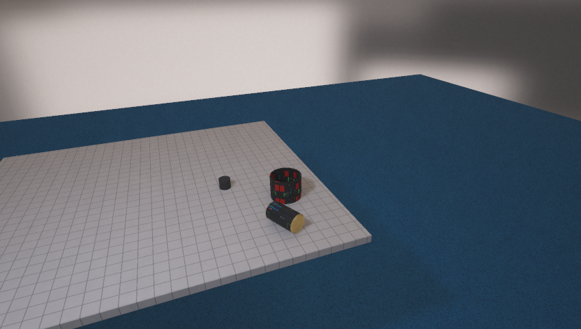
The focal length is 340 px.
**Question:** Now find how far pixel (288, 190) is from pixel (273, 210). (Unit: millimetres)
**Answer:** 128

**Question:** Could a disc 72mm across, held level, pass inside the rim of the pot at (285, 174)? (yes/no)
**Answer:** Yes.

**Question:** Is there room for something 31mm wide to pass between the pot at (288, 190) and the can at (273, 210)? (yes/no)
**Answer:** Yes.

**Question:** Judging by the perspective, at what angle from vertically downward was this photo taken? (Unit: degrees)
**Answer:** 63

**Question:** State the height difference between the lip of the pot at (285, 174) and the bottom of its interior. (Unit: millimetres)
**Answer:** 82

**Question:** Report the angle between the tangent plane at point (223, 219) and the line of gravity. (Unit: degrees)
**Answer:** 90

